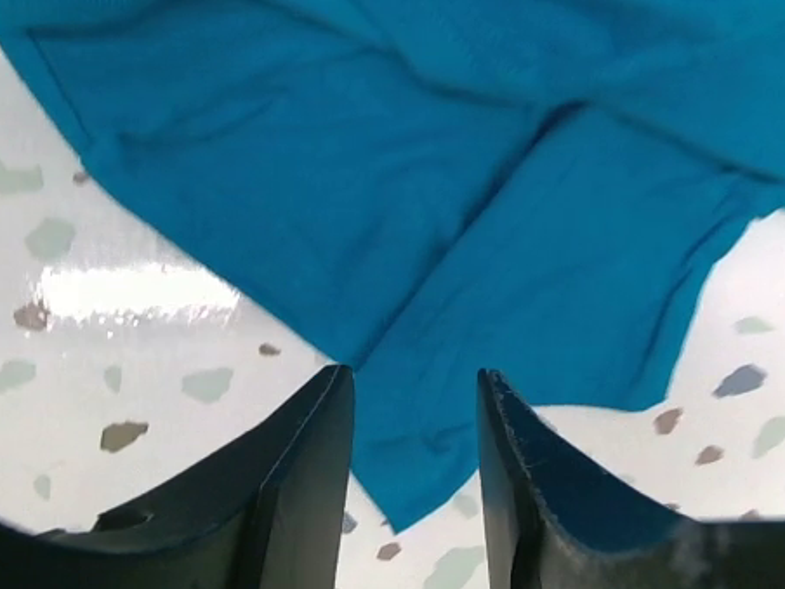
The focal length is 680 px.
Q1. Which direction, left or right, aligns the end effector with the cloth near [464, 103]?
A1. Right.

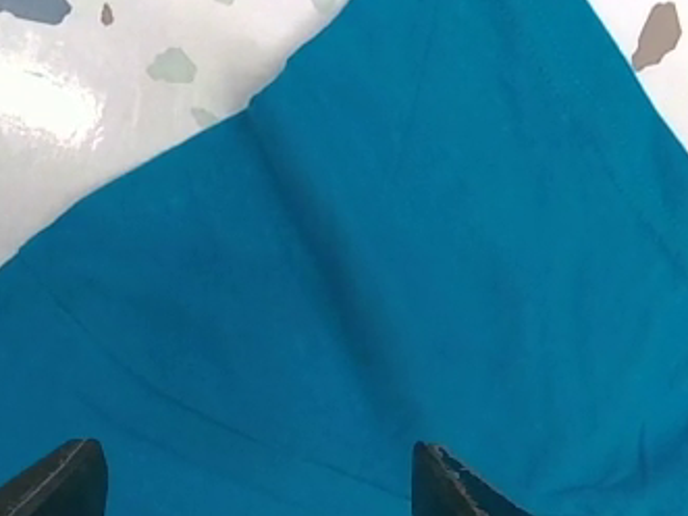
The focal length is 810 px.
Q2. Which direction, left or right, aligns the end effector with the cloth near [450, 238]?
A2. Right.

